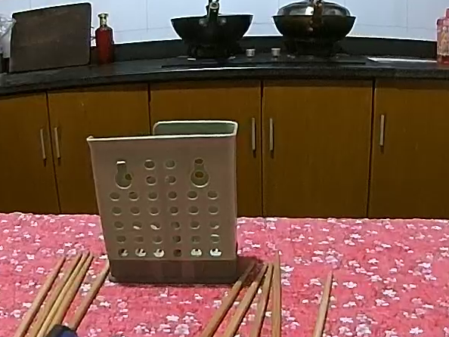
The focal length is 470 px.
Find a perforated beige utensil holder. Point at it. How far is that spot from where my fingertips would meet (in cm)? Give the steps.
Where the fingertips would meet: at (282, 328), depth ≈ 12.9 cm
Perforated beige utensil holder: at (165, 190), depth ≈ 39.9 cm
Ahead = object depth − fingertip depth = 39.9 − 12.9 = 27.0 cm
Right of the fingertips ≈ -10.0 cm
Down from the fingertips ≈ -4.6 cm
Straight-line distance = √(ahead² + right² + down²) = √(27.0² + (-10.0)² + (-4.6)²) = 29.2 cm
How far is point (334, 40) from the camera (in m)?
1.70
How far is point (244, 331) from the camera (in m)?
0.36
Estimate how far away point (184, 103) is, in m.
1.49
